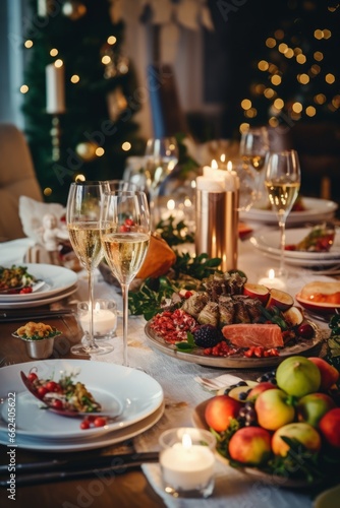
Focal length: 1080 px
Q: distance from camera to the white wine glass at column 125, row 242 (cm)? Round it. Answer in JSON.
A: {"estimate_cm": 154}
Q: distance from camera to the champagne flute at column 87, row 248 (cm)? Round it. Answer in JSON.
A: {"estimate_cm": 167}
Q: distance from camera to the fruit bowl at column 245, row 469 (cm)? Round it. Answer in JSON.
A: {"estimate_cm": 127}
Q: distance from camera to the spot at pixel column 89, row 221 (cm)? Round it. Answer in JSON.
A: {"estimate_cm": 167}
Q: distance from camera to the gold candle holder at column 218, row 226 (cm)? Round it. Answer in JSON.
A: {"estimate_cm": 202}
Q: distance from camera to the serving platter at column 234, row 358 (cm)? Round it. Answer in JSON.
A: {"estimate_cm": 152}
